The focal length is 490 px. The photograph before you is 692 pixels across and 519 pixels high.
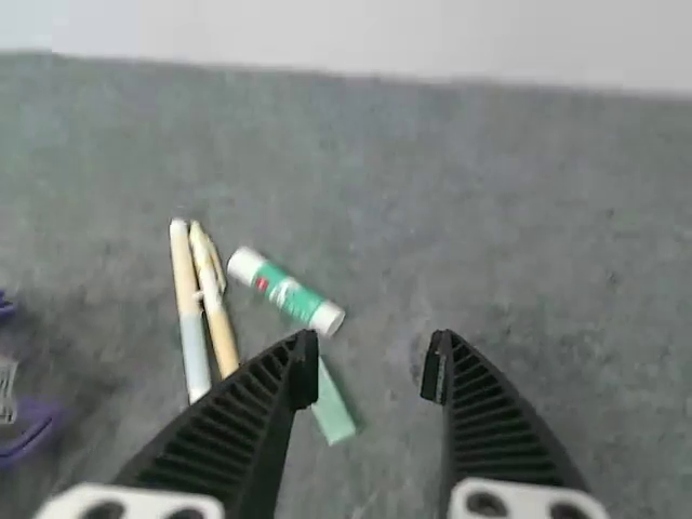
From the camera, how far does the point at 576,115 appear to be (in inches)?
16.92

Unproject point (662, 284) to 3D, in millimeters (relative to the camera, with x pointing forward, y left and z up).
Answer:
(330, -206, -17)

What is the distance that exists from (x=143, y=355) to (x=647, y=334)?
1.022 feet

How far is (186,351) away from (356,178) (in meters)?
0.179

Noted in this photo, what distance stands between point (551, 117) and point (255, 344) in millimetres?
319

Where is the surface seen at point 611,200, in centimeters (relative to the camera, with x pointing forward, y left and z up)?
(37.2, -19.4, 4.5)

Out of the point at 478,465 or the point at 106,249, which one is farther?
the point at 106,249

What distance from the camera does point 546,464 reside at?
0.272 ft

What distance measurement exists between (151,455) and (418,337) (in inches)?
9.14

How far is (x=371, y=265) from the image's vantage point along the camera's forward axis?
334 mm

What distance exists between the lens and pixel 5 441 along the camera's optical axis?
0.265 metres

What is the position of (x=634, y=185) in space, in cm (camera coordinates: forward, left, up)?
(38.2, -21.7, 5.8)

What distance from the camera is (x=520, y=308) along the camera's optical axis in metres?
0.317

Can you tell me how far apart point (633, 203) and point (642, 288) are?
0.077m

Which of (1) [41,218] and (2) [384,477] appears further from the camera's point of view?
(1) [41,218]

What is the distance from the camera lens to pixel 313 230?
0.350 m

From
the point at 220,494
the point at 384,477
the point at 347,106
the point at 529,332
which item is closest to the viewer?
the point at 220,494

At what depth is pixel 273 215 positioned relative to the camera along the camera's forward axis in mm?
357

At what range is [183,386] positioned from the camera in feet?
0.930

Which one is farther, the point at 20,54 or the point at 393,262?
the point at 20,54

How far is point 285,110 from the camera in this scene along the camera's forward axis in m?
0.425

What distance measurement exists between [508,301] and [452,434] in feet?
0.795

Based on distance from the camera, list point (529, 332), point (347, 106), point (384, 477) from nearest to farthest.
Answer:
point (384, 477) < point (529, 332) < point (347, 106)
